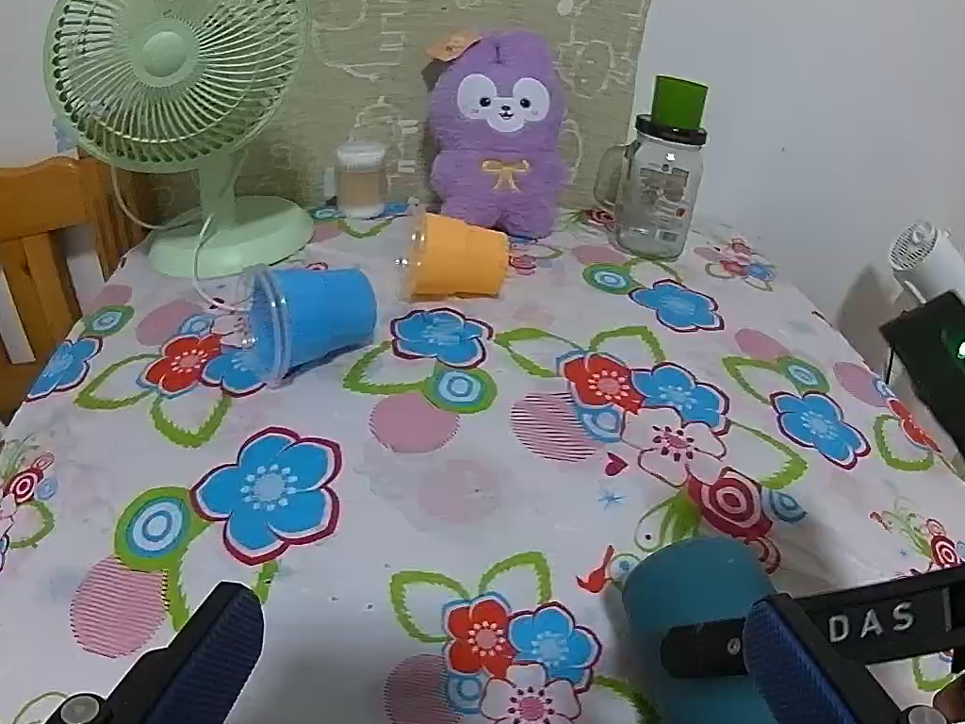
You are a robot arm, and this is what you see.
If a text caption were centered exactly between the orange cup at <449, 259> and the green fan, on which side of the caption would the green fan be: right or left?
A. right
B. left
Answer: B
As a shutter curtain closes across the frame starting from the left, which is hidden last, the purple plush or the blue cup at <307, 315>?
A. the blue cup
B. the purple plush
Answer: B
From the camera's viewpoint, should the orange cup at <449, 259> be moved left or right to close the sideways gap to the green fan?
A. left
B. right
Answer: A
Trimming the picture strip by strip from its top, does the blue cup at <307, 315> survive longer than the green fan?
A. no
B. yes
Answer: B
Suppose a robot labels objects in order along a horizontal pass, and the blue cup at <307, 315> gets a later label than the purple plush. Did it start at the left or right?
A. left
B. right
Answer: B
